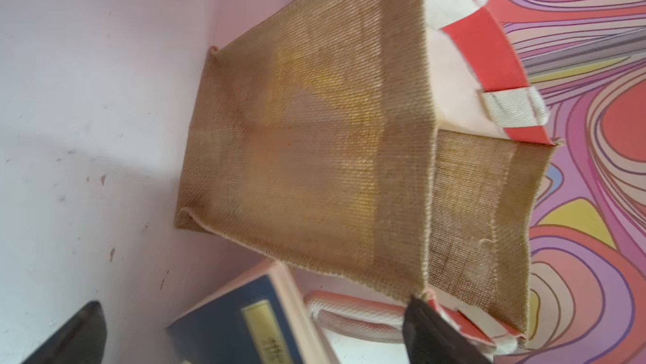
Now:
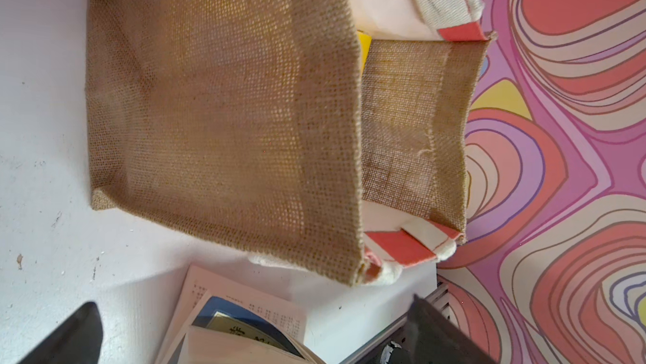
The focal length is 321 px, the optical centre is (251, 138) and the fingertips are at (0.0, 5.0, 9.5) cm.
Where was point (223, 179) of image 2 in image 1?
[304, 212]
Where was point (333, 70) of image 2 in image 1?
[412, 136]
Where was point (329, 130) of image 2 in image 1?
[405, 181]
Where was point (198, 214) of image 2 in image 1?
[275, 239]
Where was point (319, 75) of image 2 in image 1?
[400, 138]
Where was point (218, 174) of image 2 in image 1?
[300, 207]
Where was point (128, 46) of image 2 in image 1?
[235, 98]
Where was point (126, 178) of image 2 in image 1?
[211, 203]
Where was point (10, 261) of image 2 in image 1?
[106, 252]
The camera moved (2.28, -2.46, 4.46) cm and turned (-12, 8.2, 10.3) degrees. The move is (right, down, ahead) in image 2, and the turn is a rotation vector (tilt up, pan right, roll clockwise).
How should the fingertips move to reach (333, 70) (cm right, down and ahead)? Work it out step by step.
Match in image 1: (412, 136)
Lens distortion: small, but non-square pixels can throw off triangulation
Depth by eye ≈ 12.7 cm
Right of the camera ≈ 3.2 cm
Down from the camera ≈ -2.5 cm
From the fingertips = (right, down, depth) - fingertips = (3.2, -2.5, 12.7) - (0.0, 5.0, 9.5) = (3.2, -7.5, 3.2) cm
Between the fingers? no
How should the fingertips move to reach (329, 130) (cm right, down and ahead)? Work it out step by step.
Match in image 1: (405, 181)
Lens distortion: small, but non-square pixels can throw off triangulation
Depth by eye ≈ 12.9 cm
Right of the camera = (x - centre x) * depth / focal length = (329 - 251) * 12.9 / 321 = 3.1 cm
Down from the camera = (y - centre y) * depth / focal length = (130 - 138) * 12.9 / 321 = -0.3 cm
From the fingertips = (right, down, depth) - fingertips = (3.1, -0.3, 12.9) - (0.0, 5.0, 9.5) = (3.1, -5.3, 3.4) cm
Between the fingers? no
